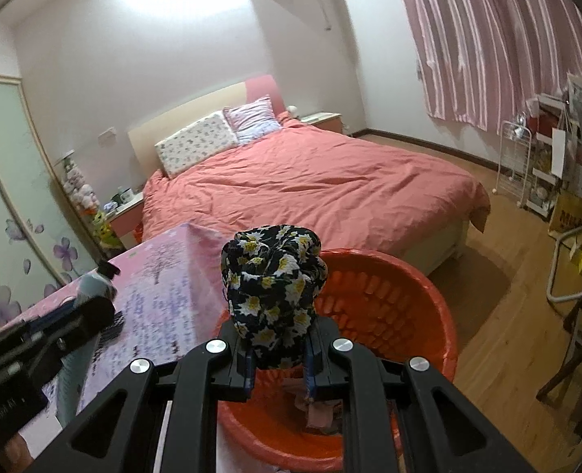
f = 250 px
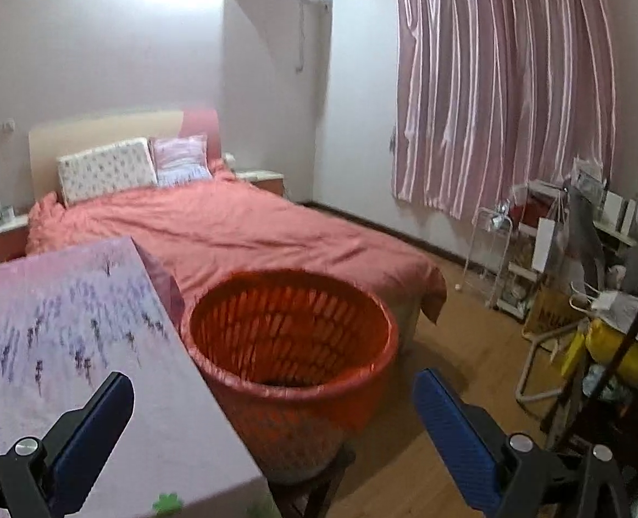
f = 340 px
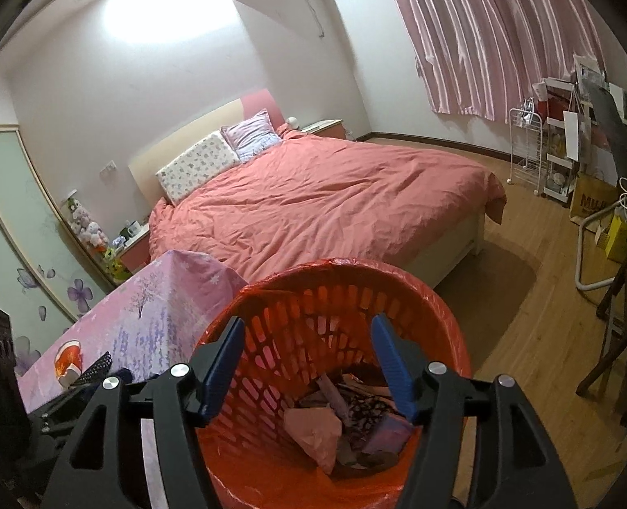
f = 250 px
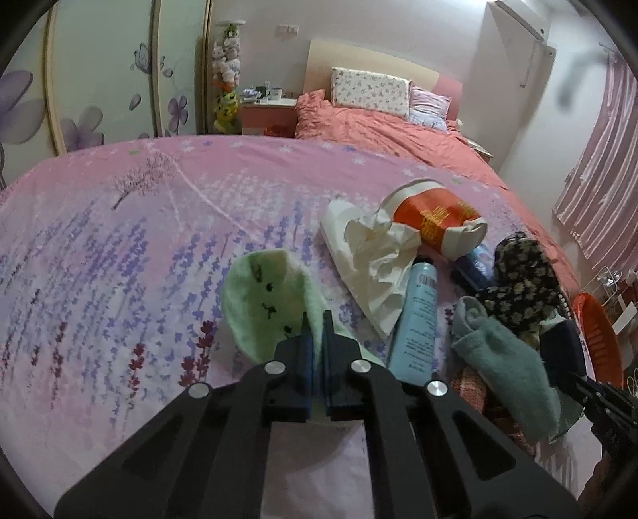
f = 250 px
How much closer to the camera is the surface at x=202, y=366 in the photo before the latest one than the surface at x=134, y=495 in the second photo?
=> 9 cm
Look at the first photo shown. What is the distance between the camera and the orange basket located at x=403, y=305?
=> 30 cm
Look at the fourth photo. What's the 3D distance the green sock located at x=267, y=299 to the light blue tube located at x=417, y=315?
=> 10 cm
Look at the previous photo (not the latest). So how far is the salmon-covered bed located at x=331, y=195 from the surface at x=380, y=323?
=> 91 cm
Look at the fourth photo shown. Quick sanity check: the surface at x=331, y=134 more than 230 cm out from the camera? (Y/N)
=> N
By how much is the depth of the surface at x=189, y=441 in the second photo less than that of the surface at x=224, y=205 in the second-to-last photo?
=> 115 cm
